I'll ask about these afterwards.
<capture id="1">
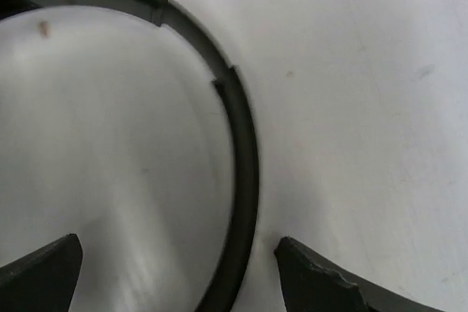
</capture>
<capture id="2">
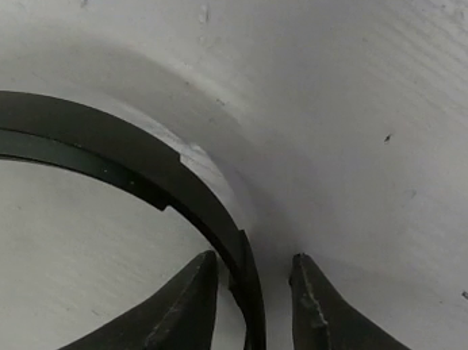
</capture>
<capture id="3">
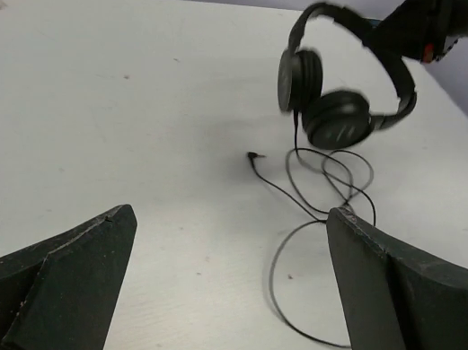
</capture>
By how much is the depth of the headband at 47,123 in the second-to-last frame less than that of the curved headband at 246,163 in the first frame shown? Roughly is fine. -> 3 cm.
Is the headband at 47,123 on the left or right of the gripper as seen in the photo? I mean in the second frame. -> Left.
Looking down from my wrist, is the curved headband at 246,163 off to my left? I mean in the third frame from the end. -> Nope.
